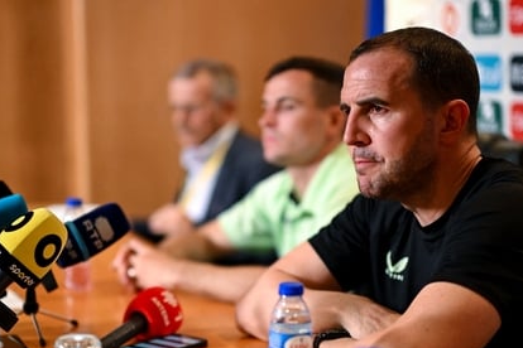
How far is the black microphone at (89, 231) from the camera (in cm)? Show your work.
Edges: (57, 260), (130, 226)
Real span parallel to the image plane ≈ 12.3 cm
Span in the image = √((130 − 57)² + (260 − 226)²) = 81 px
Focal length ≈ 1750 px
Distance = focal length × real span / span in the image = 1750 × 12.3 / 81 = 265.7 cm
